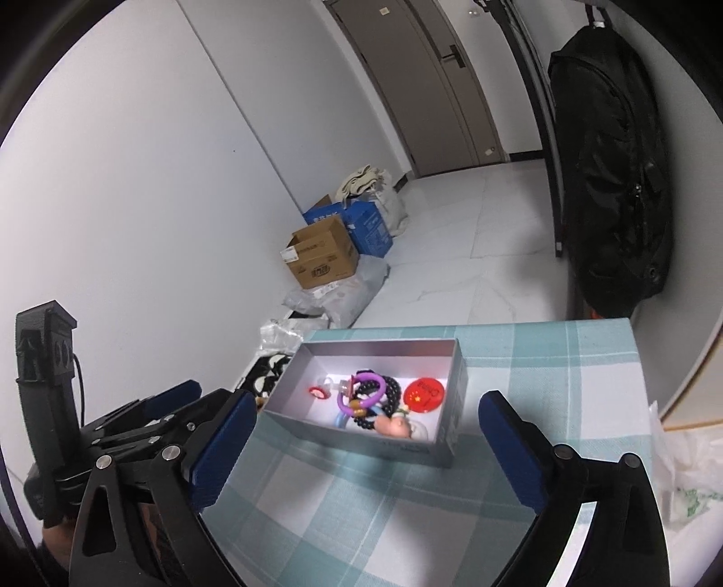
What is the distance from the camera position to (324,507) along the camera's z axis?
217 mm

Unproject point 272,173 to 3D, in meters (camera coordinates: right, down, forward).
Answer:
(-0.465, -0.676, 1.164)

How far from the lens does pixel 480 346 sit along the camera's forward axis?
0.945 ft

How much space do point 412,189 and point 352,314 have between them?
1.526m

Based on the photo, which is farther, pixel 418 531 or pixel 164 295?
pixel 164 295

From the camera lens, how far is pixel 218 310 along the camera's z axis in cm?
97.5

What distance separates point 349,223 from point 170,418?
1232 mm

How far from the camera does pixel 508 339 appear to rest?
0.276m

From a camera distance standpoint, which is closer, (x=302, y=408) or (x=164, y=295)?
(x=302, y=408)

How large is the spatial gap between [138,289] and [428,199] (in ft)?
5.973

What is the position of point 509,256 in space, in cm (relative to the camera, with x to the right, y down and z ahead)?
(58.1, -23.6, 103.9)

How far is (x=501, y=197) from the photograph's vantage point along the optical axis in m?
1.454

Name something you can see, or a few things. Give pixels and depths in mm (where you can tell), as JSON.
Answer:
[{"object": "black bag", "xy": [619, 181]}, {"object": "purple ring", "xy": [362, 393]}, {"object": "small red bead bracelet", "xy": [319, 392]}, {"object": "white plastic bag", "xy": [692, 474]}, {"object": "grey open box", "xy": [362, 445], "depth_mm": 220}, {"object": "teal checked tablecloth", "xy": [542, 361], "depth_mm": 234}]

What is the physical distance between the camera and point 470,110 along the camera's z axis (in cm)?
169.6

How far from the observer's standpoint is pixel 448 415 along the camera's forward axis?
19.7 cm

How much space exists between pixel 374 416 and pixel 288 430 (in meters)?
0.102

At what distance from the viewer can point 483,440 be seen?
0.688ft

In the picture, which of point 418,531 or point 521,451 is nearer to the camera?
point 521,451
